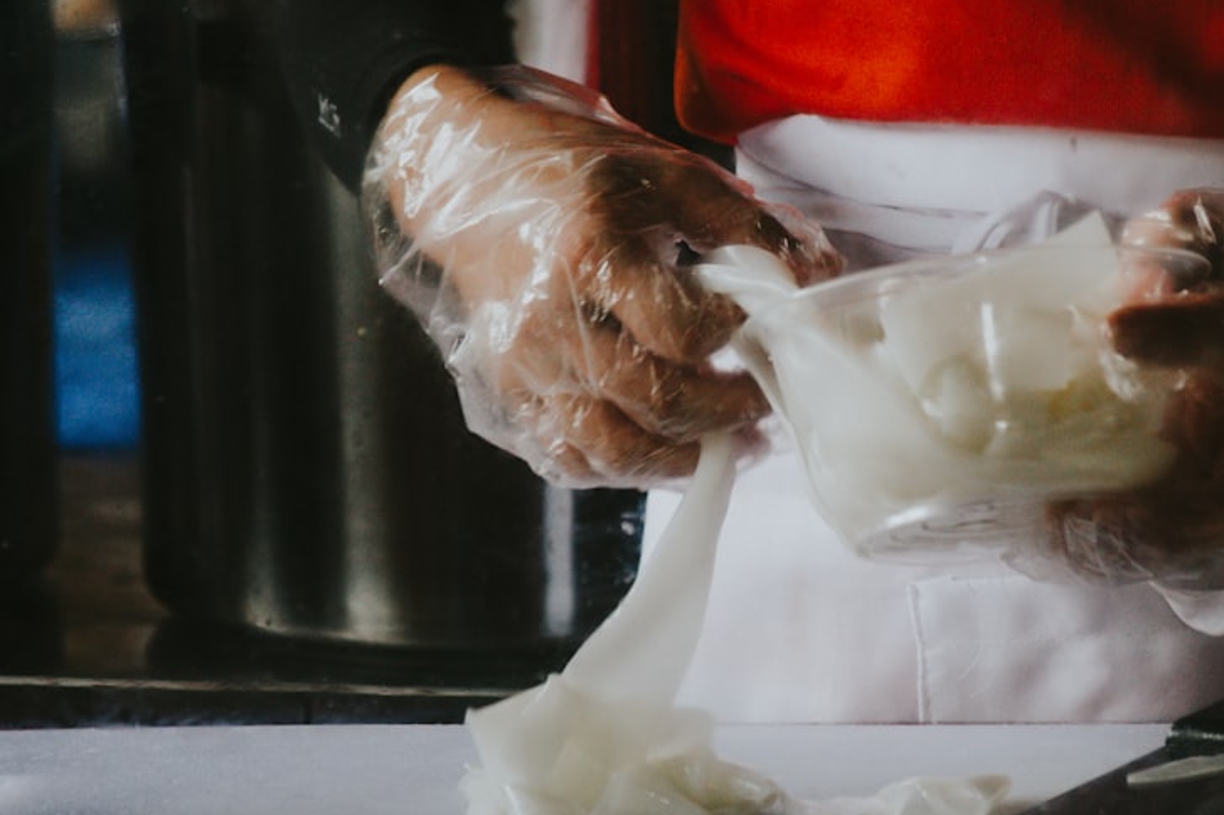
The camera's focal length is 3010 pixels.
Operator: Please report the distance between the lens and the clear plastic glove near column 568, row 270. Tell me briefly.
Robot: Looks like 1105 mm.
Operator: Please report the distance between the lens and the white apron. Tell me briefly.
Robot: Looks like 1265 mm.
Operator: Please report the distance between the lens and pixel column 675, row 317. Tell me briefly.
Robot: Looks like 1082 mm.
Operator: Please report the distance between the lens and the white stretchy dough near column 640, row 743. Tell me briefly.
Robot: Looks like 1097 mm.
